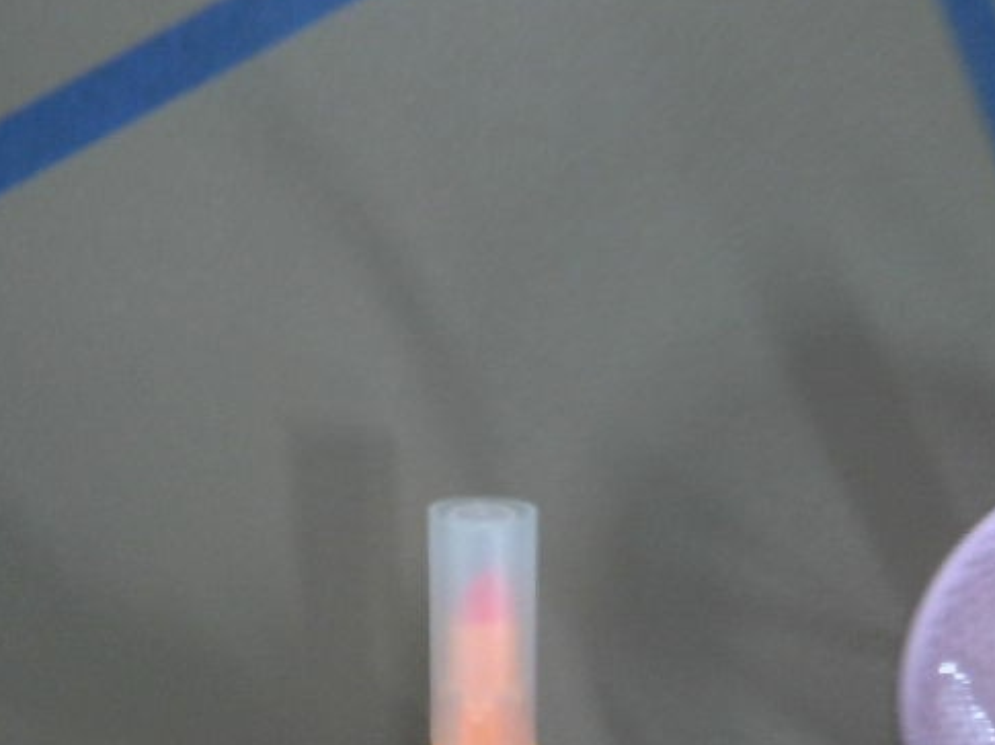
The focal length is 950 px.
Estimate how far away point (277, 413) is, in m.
0.187
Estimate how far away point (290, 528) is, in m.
0.189
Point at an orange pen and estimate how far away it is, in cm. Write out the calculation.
Position in the image: (483, 538)
Endpoints: (431, 695), (534, 695)
Apparent size = 534 - 431 = 103 px
Physical size: about 1.5 cm
Distance from the camera = focal length * physical size / apparent size = 950 * 1.5 / 103 = 13.8 cm
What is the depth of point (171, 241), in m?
0.182
